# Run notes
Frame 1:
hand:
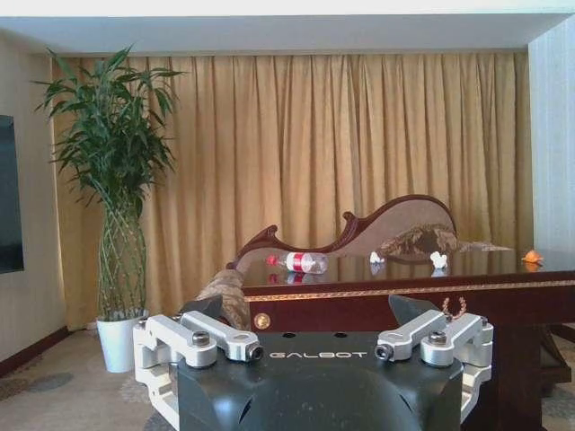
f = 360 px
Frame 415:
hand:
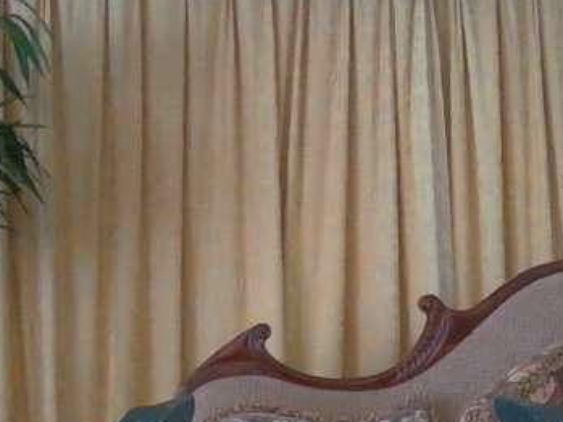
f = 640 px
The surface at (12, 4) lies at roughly 2.67 metres from the camera.
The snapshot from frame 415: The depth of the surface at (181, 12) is 2.70 metres.
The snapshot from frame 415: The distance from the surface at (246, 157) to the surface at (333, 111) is 0.41 metres.
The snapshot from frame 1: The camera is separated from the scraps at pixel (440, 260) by 1.10 metres.
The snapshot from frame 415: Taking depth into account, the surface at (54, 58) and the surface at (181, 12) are 0.55 metres apart.
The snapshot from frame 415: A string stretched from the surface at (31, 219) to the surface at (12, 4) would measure 0.87 metres.
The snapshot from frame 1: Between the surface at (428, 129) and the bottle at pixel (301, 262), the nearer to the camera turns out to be the bottle at pixel (301, 262).
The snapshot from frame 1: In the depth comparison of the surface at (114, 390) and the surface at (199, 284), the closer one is the surface at (114, 390).
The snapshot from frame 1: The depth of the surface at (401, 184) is 3.21 metres.
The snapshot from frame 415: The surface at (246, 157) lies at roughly 2.64 metres from the camera.
